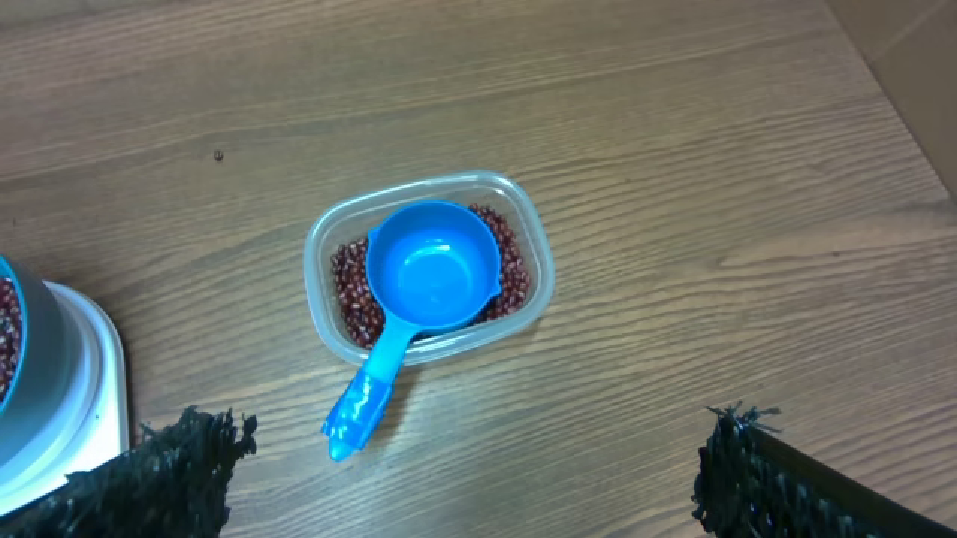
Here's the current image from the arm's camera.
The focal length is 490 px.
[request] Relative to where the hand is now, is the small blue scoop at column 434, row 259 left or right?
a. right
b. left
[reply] b. left
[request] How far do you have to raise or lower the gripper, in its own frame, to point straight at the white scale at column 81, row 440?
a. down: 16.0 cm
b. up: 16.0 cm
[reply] a. down: 16.0 cm
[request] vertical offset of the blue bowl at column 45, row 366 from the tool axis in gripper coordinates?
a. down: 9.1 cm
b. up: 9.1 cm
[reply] a. down: 9.1 cm
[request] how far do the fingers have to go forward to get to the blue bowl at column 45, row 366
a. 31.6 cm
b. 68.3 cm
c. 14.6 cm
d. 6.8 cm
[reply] c. 14.6 cm
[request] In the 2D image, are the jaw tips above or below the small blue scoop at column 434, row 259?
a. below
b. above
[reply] a. below
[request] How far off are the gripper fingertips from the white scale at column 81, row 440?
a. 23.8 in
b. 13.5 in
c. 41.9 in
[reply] b. 13.5 in
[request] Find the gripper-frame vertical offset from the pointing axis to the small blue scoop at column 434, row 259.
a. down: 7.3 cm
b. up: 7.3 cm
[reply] a. down: 7.3 cm
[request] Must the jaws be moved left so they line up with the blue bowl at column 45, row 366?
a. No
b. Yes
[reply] b. Yes
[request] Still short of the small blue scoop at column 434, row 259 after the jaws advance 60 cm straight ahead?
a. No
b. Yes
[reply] a. No
